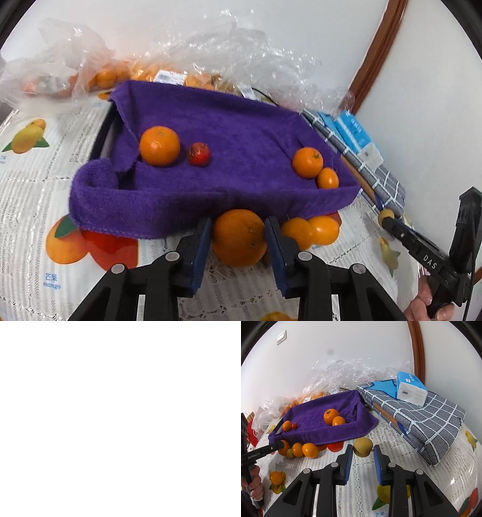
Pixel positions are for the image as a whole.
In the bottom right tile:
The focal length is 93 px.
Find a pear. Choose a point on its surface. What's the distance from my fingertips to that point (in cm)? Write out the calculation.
Where the fingertips would meet: pixel (364, 449), depth ≈ 12.9 cm
Pear: pixel (363, 447), depth ≈ 11.0 cm
Ahead = object depth - fingertip depth = 11.0 - 12.9 = -1.9 cm
Right of the fingertips ≈ -0.1 cm
Down from the fingertips ≈ -0.8 cm
Total distance = √(ahead² + right² + down²) = √((-1.9)² + (-0.1)² + (-0.8)²) = 2.1 cm
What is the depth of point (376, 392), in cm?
26.1
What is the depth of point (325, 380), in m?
0.414
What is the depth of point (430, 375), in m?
0.369
